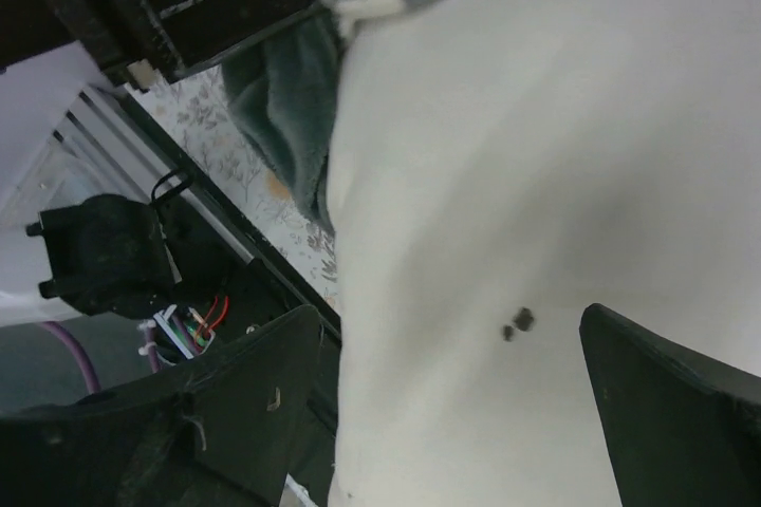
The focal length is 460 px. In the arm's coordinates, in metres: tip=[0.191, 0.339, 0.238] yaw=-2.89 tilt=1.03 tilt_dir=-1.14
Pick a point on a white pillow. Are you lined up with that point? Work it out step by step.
White pillow: at (624, 155)
Where the gripper would land if lowered straight down: (480, 311)
Gap right in the picture ~ 0.063 m
Gap up in the picture ~ 0.062 m
Picture right, in the arm's axes = (cos(yaw), sin(yaw)) = (cos(-2.89), sin(-2.89)) = (-0.969, -0.249)
Picture up, in the arm's axes = (-sin(yaw), cos(yaw)) = (0.249, -0.969)
Move = gap right * picture right + gap up * picture up = 0.063 * (-0.969, -0.249) + 0.062 * (0.249, -0.969) = (-0.046, -0.076) m
New position = tip + move = (0.191, 0.339) + (-0.046, -0.076) = (0.145, 0.263) m
Length of the move = sqrt((-0.046)**2 + (-0.076)**2) = 0.089 m
Lined up (within 0.02 m)? 0.089 >= 0.02, so no
